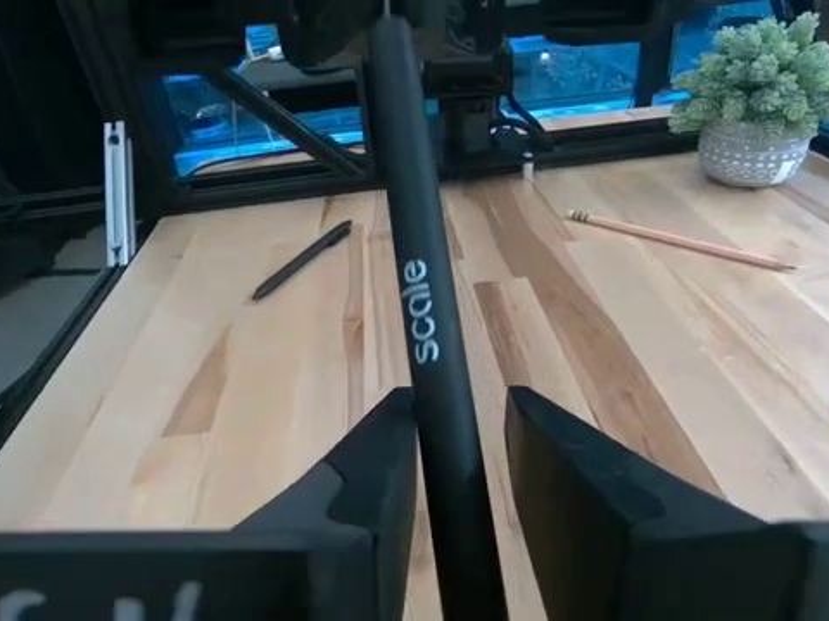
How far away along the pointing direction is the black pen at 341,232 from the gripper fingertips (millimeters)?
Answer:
432 mm
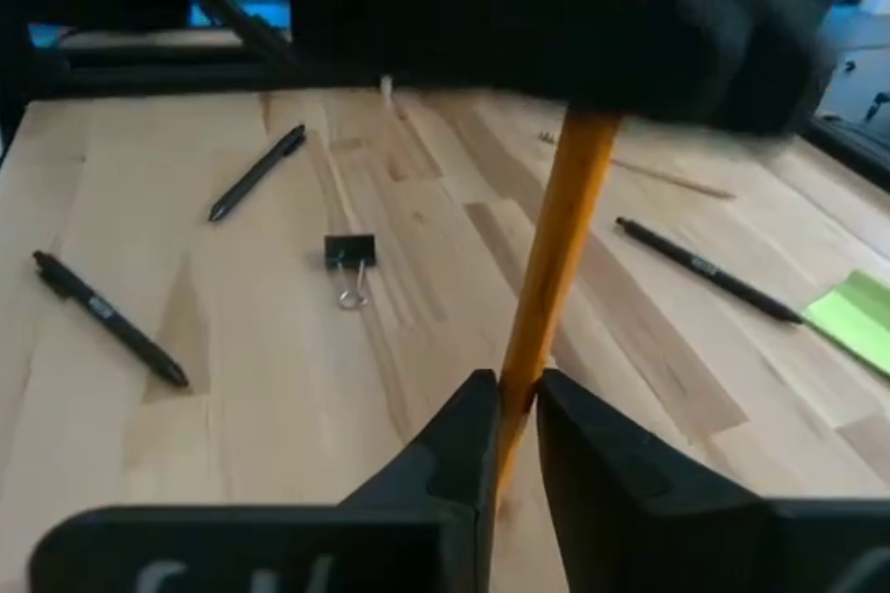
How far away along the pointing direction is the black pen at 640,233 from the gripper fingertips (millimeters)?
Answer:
294 mm
